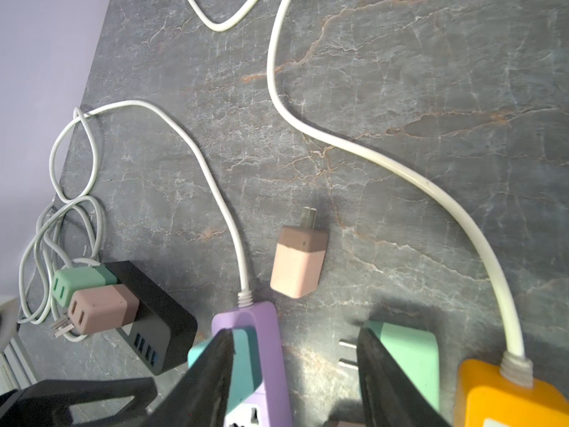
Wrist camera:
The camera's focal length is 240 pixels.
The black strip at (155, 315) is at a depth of 254mm.
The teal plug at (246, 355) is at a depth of 177mm.
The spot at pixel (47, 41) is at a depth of 441mm.
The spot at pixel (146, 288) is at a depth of 289mm.
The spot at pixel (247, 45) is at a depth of 272mm.
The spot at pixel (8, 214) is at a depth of 485mm.
